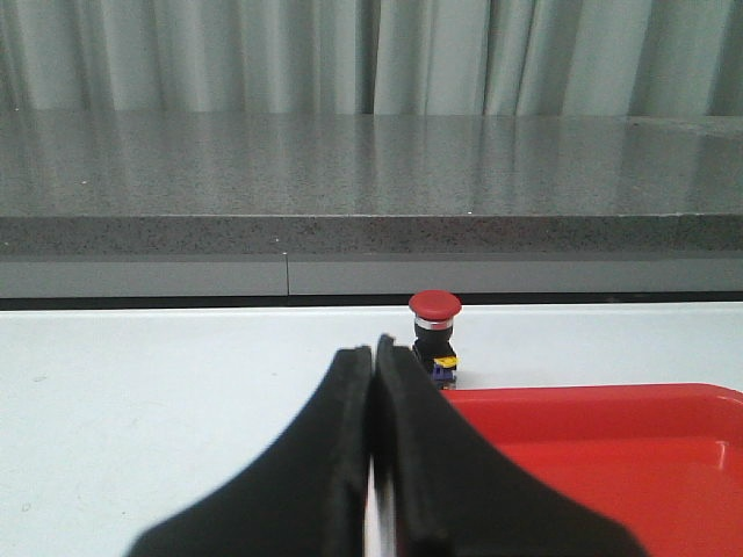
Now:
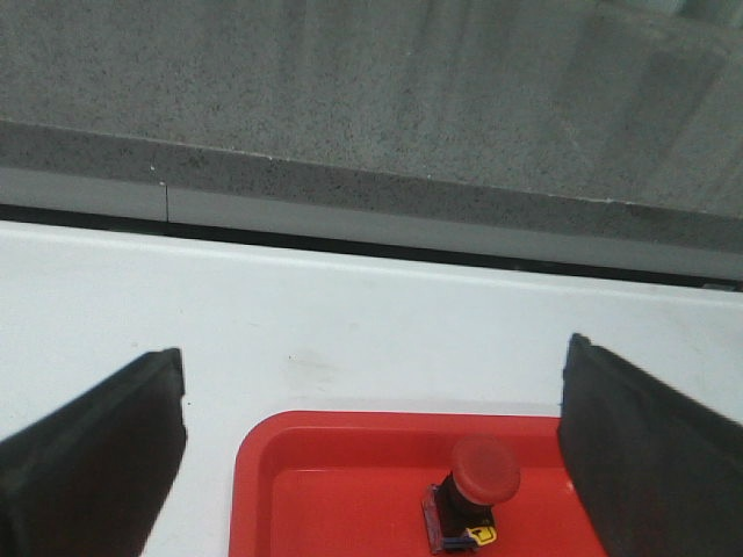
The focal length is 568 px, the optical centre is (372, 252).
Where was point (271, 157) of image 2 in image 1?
[370, 216]
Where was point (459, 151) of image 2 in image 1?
[528, 199]
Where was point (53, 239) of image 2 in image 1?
[199, 314]
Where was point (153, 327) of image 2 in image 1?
[287, 361]
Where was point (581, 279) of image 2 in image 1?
[678, 302]
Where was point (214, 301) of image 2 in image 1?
[335, 342]
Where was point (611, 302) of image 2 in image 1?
[715, 315]
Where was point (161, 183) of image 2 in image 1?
[284, 254]
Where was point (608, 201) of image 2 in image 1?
[678, 214]
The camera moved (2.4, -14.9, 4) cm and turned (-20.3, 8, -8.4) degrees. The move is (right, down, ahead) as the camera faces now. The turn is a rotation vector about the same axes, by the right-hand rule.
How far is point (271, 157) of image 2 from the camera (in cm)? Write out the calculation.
In image 1: (370, 216)
Lens distortion: small
Without the rotation = (370, 216) rotated by (20.3, -8, 8.4) degrees = (307, -7)
Disparity in y = -7 − 157 = -164 px
Pixels from centre = -7 − 252 = -259 px
Depth = (focal length × move down − pixels from centre × move ahead) / disparity = (568 × (-14.9) − (-259) × 4) / (-164) = (-8463.2 − (-1036)) / (-164) = -7427.2 / (-164) = 45.3 cm
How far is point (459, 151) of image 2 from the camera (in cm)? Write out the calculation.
In image 1: (528, 199)
Lens distortion: small
Without the rotation = (528, 199) rotated by (20.3, -8, 8.4) degrees = (477, 5)
Disparity in y = 5 − 151 = -146 px
Pixels from centre = 5 − 252 = -247 px
Depth = (focal length × move down − pixels from centre × move ahead) / disparity = (568 × (-14.9) − (-247) × 4) / (-146) = (-8463.2 − (-988)) / (-146) = -7475.2 / (-146) = 51.2 cm
